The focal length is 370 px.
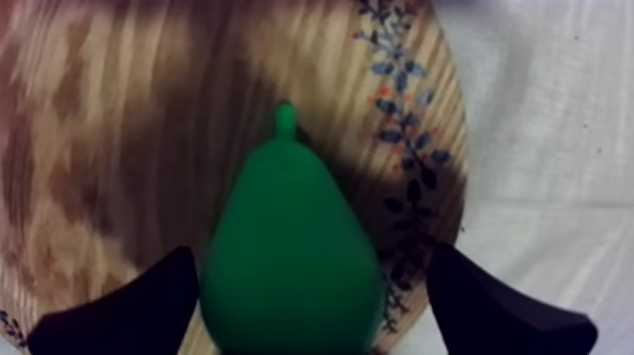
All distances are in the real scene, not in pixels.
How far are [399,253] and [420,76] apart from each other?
0.070 metres

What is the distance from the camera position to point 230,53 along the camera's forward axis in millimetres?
119

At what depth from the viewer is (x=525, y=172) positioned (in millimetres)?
150

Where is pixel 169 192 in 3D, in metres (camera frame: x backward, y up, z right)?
(-0.137, -0.005, -0.063)

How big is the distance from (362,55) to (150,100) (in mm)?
79

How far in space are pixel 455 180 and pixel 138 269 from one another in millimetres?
143

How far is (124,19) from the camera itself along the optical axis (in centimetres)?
11.0

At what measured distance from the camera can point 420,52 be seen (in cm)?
11.7

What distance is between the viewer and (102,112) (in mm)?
122

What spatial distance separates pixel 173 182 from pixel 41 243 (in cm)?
8.7

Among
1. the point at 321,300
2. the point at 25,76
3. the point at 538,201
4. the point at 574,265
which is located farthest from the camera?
the point at 574,265

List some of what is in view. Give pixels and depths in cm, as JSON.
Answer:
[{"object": "board", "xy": [113, 123], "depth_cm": 12.4}, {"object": "pear", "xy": [288, 255], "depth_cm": 9.4}]

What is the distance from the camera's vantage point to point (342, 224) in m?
0.102

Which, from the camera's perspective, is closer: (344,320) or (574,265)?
(344,320)

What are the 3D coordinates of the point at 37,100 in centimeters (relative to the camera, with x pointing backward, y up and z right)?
(-11.6, 3.3, -12.2)

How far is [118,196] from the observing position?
13.6 cm

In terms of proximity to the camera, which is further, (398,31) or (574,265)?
(574,265)

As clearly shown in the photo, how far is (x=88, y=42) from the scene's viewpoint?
0.366 feet
